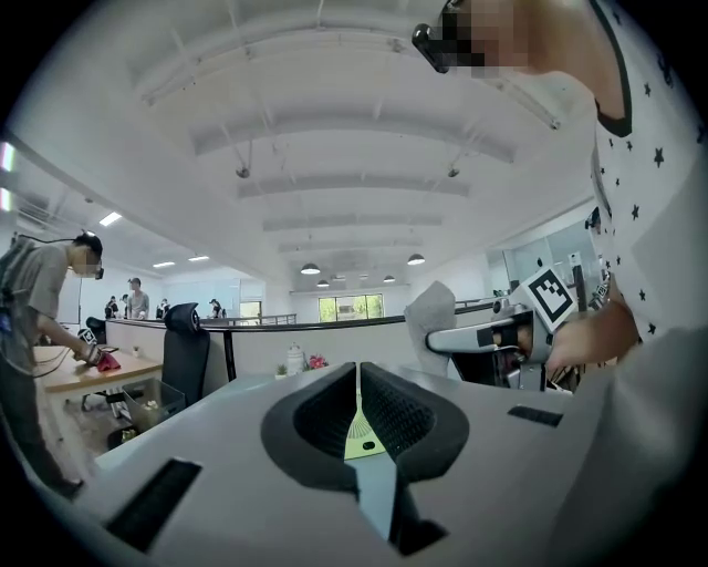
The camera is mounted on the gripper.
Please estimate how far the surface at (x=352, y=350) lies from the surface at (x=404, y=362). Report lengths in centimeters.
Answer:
30.0 centimeters
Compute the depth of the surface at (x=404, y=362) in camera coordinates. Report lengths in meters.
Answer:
0.852 meters
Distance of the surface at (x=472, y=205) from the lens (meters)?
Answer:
3.623 meters
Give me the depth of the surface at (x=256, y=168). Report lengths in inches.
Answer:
96.5 inches
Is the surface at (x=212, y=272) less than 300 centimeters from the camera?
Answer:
No
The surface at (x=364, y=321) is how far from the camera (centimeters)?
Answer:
90.1 centimeters
